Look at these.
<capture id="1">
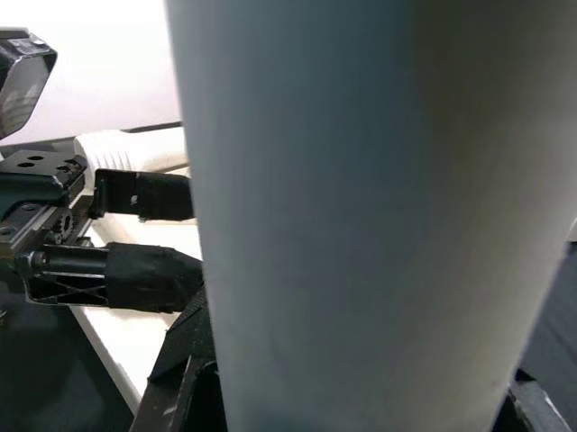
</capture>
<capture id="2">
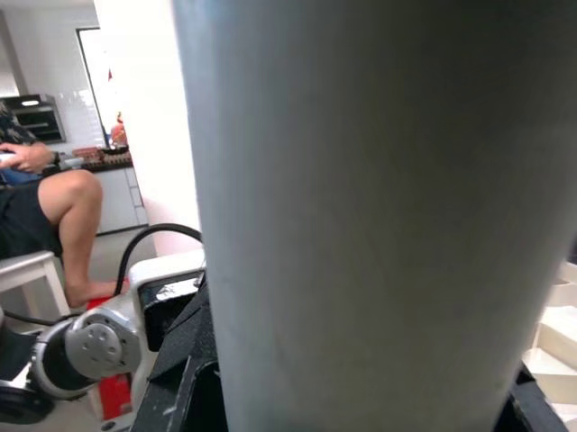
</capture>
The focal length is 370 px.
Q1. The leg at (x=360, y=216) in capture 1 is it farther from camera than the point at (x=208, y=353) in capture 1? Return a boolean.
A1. False

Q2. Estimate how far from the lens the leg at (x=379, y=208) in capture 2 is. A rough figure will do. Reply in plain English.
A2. 4 centimetres.

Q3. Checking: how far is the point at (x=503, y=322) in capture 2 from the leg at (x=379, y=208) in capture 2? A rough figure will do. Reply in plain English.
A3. Approximately 3 centimetres.

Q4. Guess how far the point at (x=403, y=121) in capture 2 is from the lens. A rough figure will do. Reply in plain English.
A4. About 4 centimetres.

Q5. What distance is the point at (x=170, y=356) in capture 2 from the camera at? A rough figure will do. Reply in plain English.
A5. Estimated at 7 centimetres.

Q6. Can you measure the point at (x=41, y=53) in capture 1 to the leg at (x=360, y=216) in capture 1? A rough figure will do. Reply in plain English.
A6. Around 16 centimetres, point to point.

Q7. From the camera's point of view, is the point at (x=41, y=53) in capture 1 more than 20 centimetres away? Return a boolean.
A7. False

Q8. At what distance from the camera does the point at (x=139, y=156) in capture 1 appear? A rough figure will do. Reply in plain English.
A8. Roughly 31 centimetres from the viewpoint.

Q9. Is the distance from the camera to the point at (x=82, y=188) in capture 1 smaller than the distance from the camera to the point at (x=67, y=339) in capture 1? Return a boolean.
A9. True

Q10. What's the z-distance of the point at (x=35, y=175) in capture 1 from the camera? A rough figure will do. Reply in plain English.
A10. About 14 centimetres.

